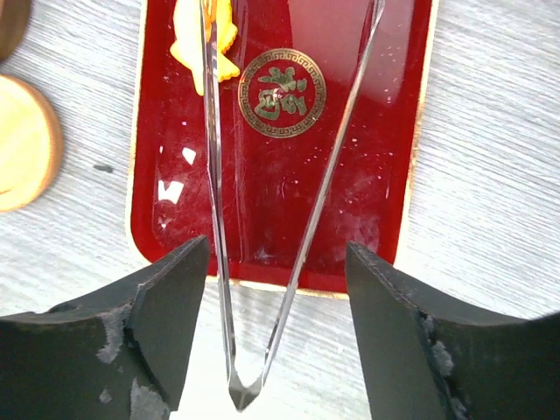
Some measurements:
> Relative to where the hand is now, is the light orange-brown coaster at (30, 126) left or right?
left
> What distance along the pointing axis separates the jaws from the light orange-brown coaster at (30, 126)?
~9.7 centimeters
